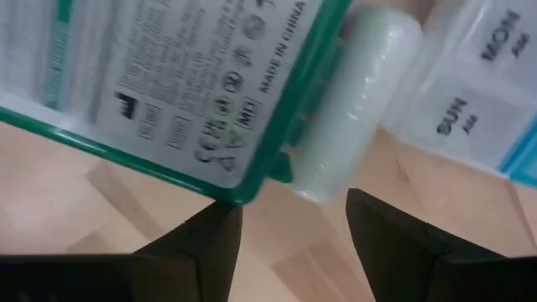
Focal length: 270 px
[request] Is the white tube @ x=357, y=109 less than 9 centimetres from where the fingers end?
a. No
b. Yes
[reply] b
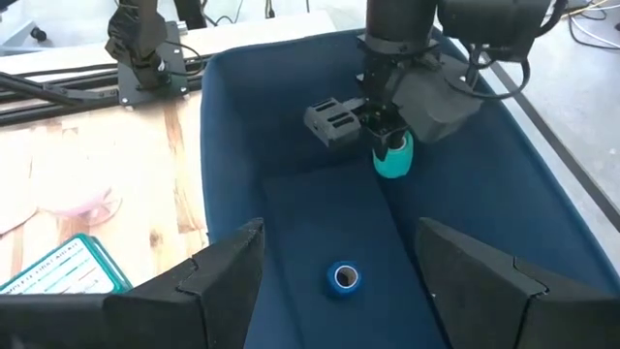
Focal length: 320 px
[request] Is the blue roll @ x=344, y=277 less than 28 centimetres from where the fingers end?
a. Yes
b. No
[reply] b
